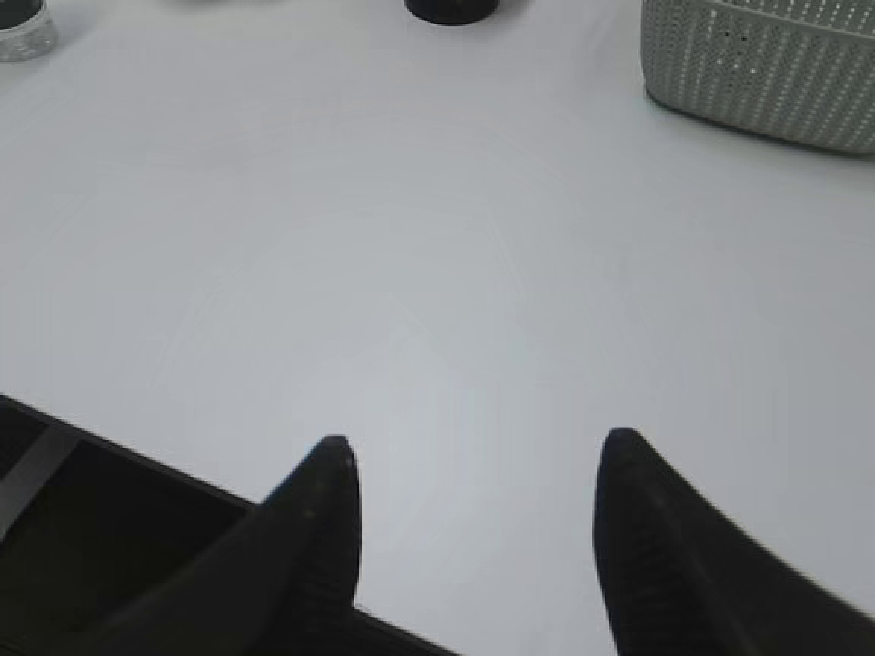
Quick one: is the basket seen at x=805, y=69 leftward of the tool tip? Write 1 for yes and 0 for no. Answer: 0
Depth of the basket seen at x=805, y=69 from the viewer? Answer: 43.3cm
Per the end effector's camera, does it need to go up or down to point at the basket seen at x=805, y=69? Answer: up
